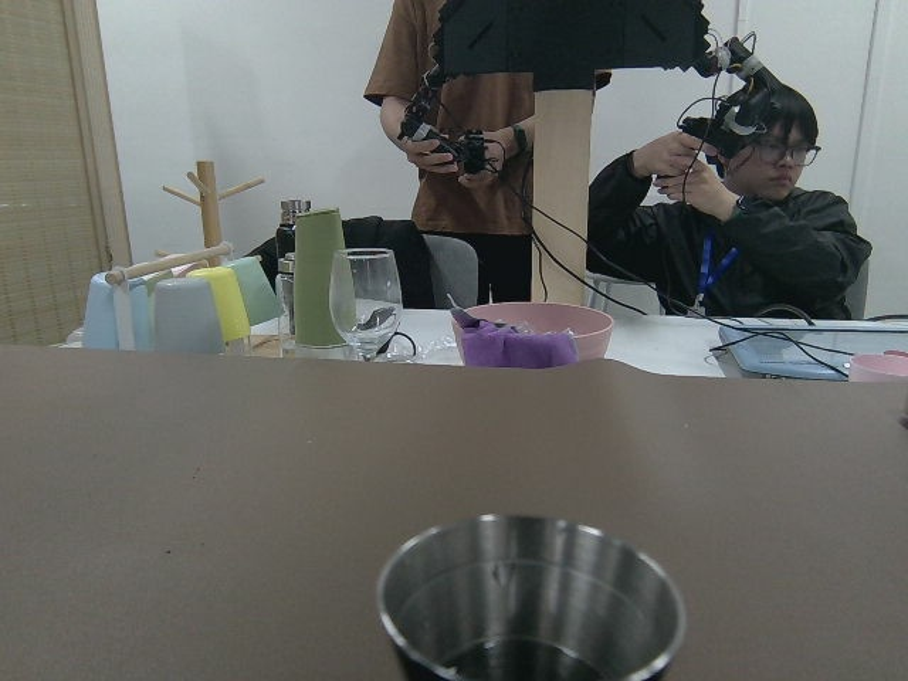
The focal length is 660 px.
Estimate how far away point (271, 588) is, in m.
0.29
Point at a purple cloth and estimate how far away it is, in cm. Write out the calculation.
Position in the image: (490, 346)
Edges: (461, 342), (574, 348)
Apparent size = √((574 − 461)² + (348 − 342)²) = 113 px
Actual size ≈ 12.4 cm
Depth = focal length × actual size / apparent size = 660 × 12.4 / 113 = 72.4 cm
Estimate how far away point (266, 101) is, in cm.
248.8
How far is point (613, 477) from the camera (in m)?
0.39
